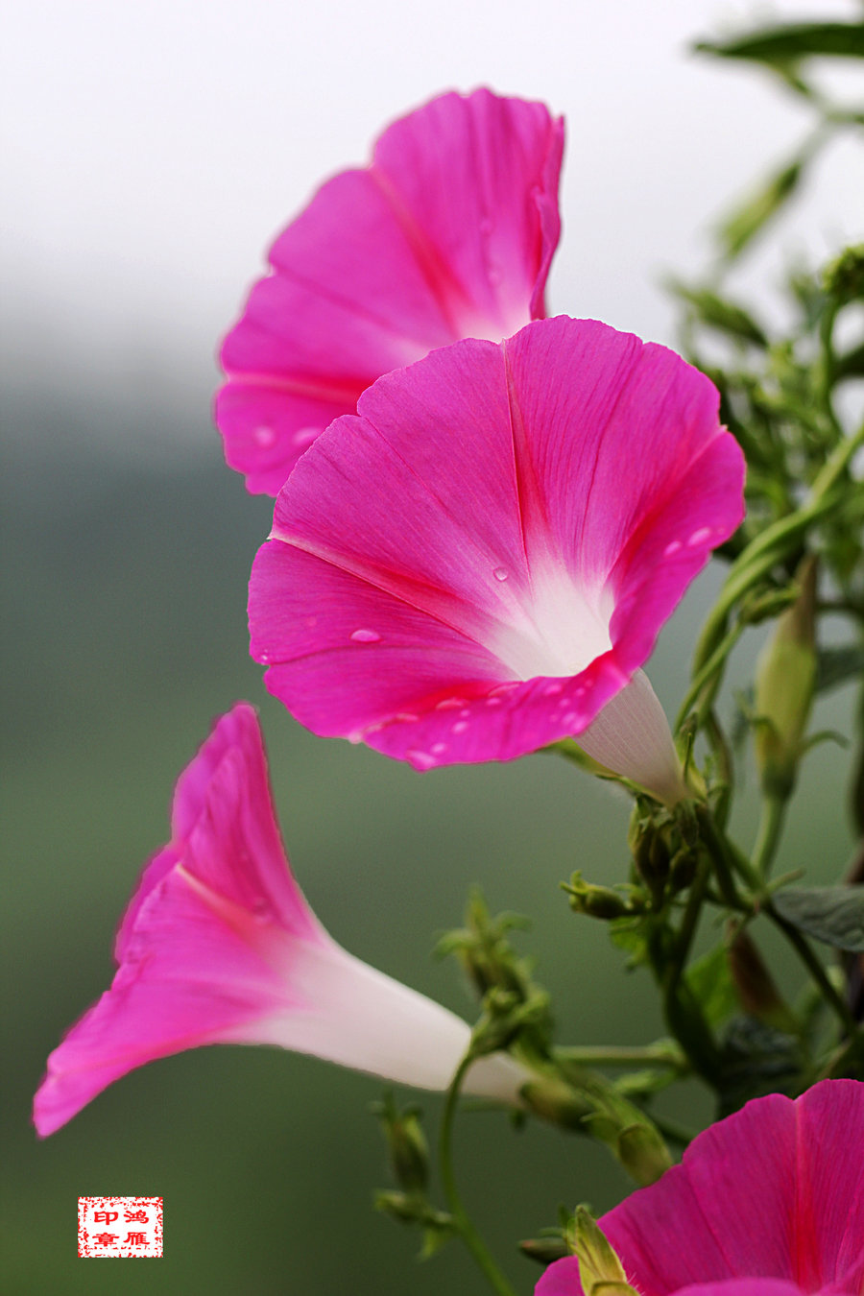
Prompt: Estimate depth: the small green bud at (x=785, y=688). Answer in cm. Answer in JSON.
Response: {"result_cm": 22.7}

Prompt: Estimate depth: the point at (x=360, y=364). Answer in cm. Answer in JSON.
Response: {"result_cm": 22.5}

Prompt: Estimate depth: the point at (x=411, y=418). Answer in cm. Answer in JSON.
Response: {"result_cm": 16.8}

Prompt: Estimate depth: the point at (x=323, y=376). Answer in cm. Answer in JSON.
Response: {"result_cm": 22.4}

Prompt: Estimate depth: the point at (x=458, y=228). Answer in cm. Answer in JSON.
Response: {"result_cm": 22.0}

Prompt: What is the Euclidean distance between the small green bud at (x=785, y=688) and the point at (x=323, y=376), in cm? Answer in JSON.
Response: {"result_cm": 7.1}

